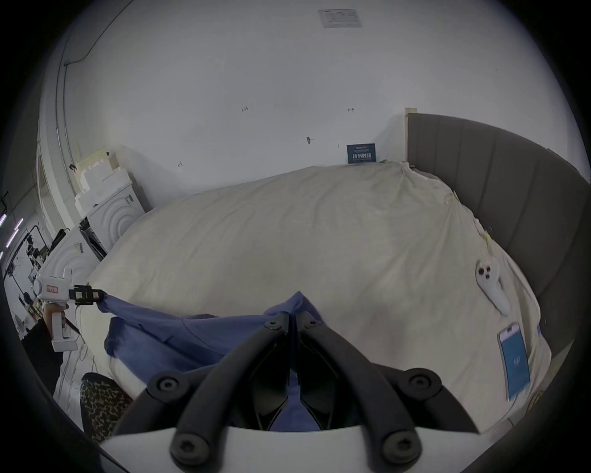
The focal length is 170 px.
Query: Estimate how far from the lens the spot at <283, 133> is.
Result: 935 mm
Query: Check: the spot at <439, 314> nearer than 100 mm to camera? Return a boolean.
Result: false
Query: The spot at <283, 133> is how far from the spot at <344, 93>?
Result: 440 mm
